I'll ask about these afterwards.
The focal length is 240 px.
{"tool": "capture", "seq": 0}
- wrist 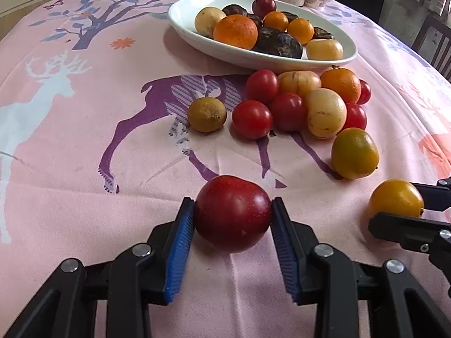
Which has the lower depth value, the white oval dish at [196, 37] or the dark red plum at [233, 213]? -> the dark red plum
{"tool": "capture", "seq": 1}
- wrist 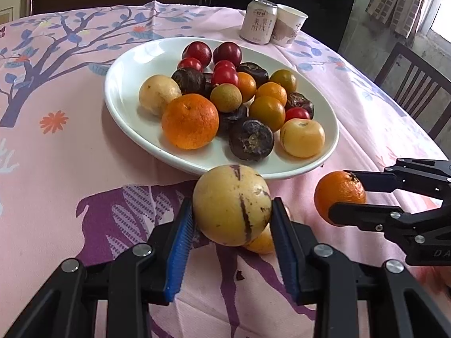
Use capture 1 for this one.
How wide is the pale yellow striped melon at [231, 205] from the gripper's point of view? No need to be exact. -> 4cm
